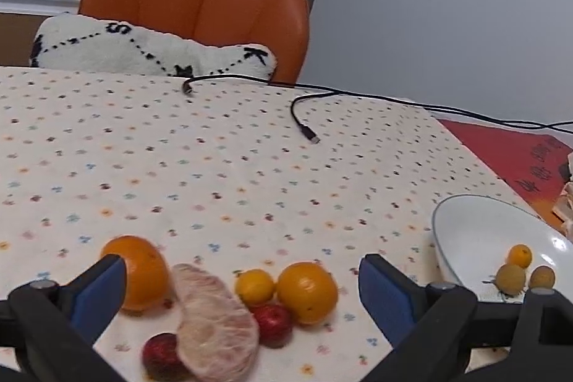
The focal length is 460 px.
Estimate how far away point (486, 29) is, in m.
1.086
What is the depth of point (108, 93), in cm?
47.5
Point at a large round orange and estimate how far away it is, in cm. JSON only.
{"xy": [138, 272], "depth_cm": 23.2}
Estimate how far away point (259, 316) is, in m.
0.246
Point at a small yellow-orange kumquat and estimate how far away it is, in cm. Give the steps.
Location: (254, 286)
Endpoints: (235, 290), (275, 284)
Span in the image = sqrt((275 - 235)^2 + (290 - 284)^2) = 40 px
Real span: about 2.4 cm
Depth = focal length * real span / span in the image = 460 * 2.4 / 40 = 27.6 cm
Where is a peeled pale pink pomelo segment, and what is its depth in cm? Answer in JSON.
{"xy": [215, 336], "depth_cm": 21.4}
